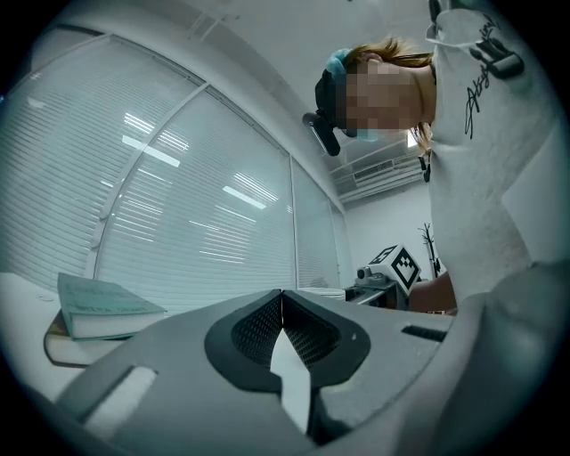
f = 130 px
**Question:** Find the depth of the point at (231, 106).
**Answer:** From the viewpoint of this photo, the point at (231, 106) is 90.9 cm away.

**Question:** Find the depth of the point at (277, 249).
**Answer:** From the viewpoint of this photo, the point at (277, 249) is 92.9 cm away.

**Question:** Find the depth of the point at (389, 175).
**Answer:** From the viewpoint of this photo, the point at (389, 175) is 236.7 cm away.

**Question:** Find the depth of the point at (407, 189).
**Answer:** From the viewpoint of this photo, the point at (407, 189) is 247.4 cm away.

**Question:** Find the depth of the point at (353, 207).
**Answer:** From the viewpoint of this photo, the point at (353, 207) is 321.1 cm away.

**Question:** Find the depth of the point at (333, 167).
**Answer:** From the viewpoint of this photo, the point at (333, 167) is 290.1 cm away.

